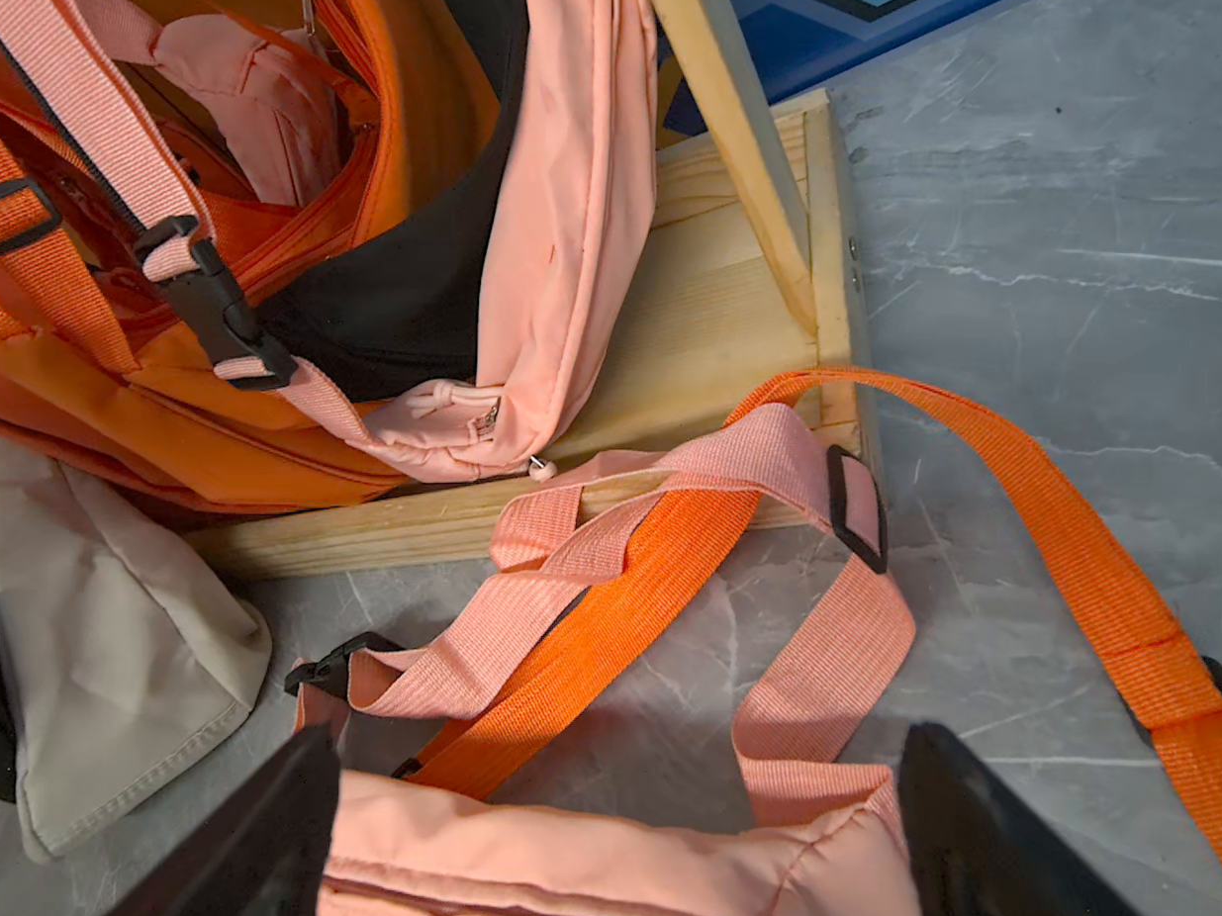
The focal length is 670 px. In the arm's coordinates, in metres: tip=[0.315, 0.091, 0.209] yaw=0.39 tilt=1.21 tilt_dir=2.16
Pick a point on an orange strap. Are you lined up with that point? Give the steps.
Orange strap: at (682, 541)
Spot straight below the gripper: (884, 885)
Offset right in the picture ≈ -0.051 m
Offset up in the picture ≈ 0.111 m
Picture right, in the arm's axes = (cos(yaw), sin(yaw)) = (cos(0.39), sin(0.39)) = (0.925, 0.380)
Picture up, in the arm's axes = (-sin(yaw), cos(yaw)) = (-0.380, 0.925)
Move = offset right × picture right + offset up × picture up = -0.051 × (0.925, 0.380) + 0.111 × (-0.380, 0.925) = (-0.089, 0.083) m
New position = tip + move = (0.315, 0.091) + (-0.089, 0.083) = (0.226, 0.174) m
Length of the move = √((-0.089)² + 0.083²) = 0.122 m
Lined up (within 0.02 m)? 0.122 ≥ 0.02, so no
